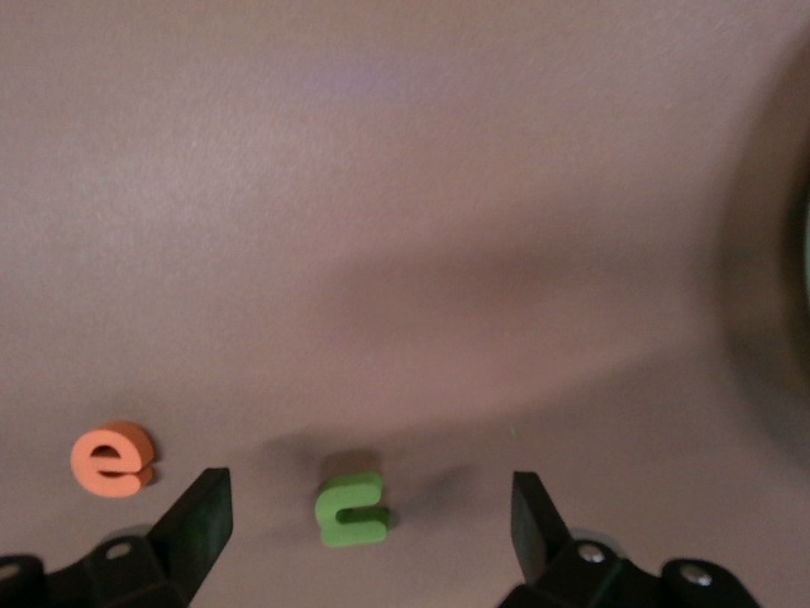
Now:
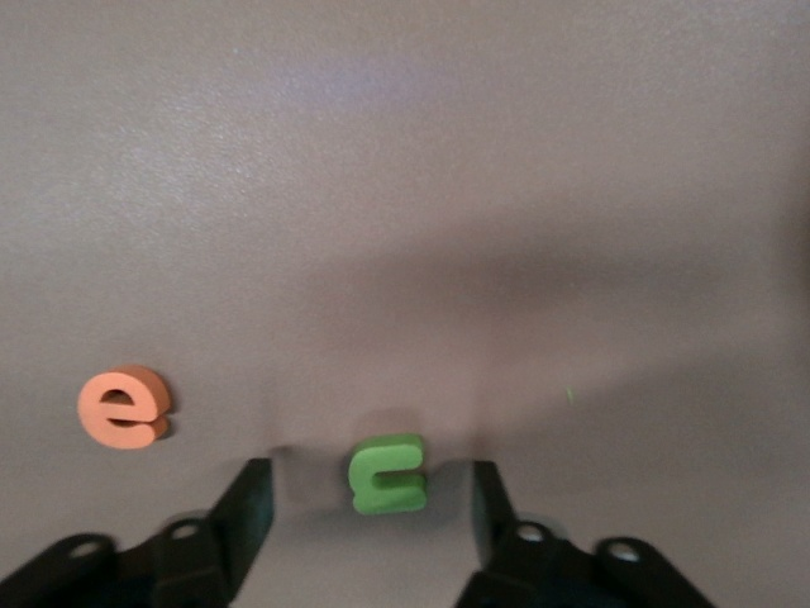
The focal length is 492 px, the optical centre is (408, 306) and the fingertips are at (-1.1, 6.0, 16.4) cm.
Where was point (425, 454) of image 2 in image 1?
[384, 490]
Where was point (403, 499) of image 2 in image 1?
[365, 532]
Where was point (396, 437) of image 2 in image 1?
[357, 477]
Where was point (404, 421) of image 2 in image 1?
[364, 460]
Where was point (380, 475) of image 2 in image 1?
[343, 511]
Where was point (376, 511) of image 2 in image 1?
[341, 543]
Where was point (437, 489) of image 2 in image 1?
[399, 521]
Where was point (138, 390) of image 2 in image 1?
[124, 445]
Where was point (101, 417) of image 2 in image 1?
[92, 469]
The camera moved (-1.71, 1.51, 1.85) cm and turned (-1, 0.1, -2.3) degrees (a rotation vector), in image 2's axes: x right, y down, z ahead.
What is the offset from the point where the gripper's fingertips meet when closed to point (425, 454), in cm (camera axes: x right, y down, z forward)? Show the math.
In image 1: (384, 490)
Lens distortion: small
With the camera's turn undone = (384, 490) rotated by (1, -0.1, 2.3) degrees = (376, 479)
Parallax in x = 376 − 425 = -49 px
Pixels from centre = 376 − 408 = -32 px
Depth = (focal length × move right − pixels from centre × move ahead) ÷ parallax = (492 × (-1.71) − (-32) × 1.85) ÷ (-49) = (-841.32 − (-59.2)) ÷ (-49) = -782.12 ÷ (-49) = 16.0 cm
Right of the camera = (x − centre x) × depth ÷ focal length = (425 − 408) × 16.0 ÷ 492 = 0.6 cm
Down from the camera = (y − centre y) × depth ÷ focal length = (454 − 306) × 16.0 ÷ 492 = 4.8 cm
Offset = (right, down, depth) − fingertips = (0.6, 4.8, 16.0) − (-1.1, 6.0, 16.4) = (1.7, -1.2, -0.4) cm
Between the fingers? maybe
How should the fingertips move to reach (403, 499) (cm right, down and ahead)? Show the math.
In image 1: (365, 532)
Lens distortion: small
With the camera's turn undone = (365, 532) rotated by (1, -0.1, 2.3) degrees = (356, 520)
Parallax in x = 356 − 403 = -47 px
Pixels from centre = 356 − 408 = -52 px
Depth = (focal length × move right − pixels from centre × move ahead) ÷ parallax = (492 × (-1.71) − (-52) × 1.85) ÷ (-47) = (-841.32 − (-96.2)) ÷ (-47) = -745.12 ÷ (-47) = 15.9 cm
Right of the camera = (x − centre x) × depth ÷ focal length = (403 − 408) × 15.9 ÷ 492 = -0.2 cm
Down from the camera = (y − centre y) × depth ÷ focal length = (499 − 306) × 15.9 ÷ 492 = 6.2 cm
Offset = (right, down, depth) − fingertips = (-0.2, 6.2, 15.9) − (-1.1, 6.0, 16.4) = (0.9, 0.2, -0.5) cm
Between the fingers? yes
